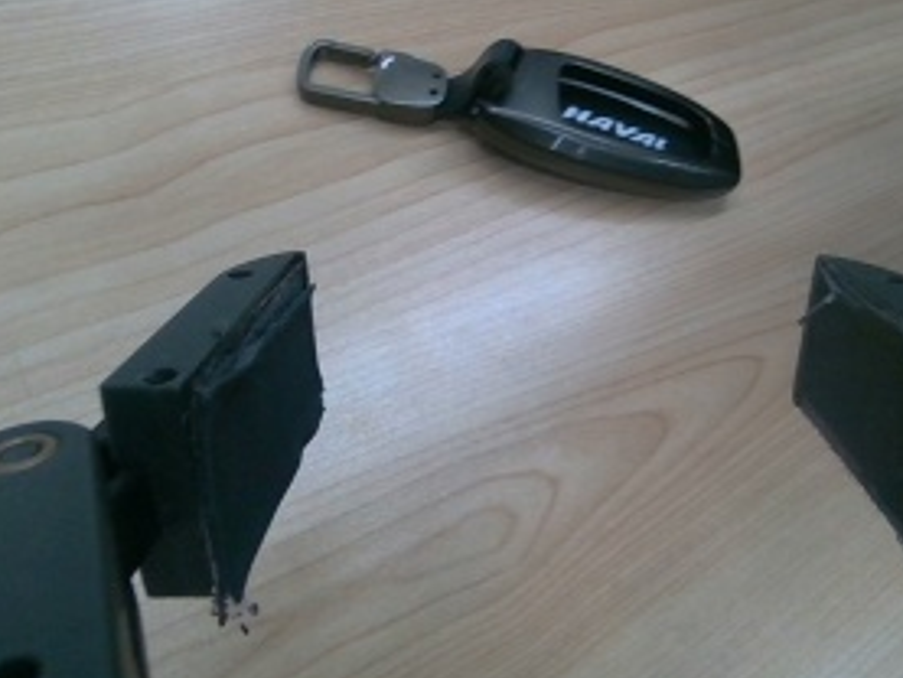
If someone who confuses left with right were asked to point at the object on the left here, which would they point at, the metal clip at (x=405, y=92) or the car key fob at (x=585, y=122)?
the car key fob
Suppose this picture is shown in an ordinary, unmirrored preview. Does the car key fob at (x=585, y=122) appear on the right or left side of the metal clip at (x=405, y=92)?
right
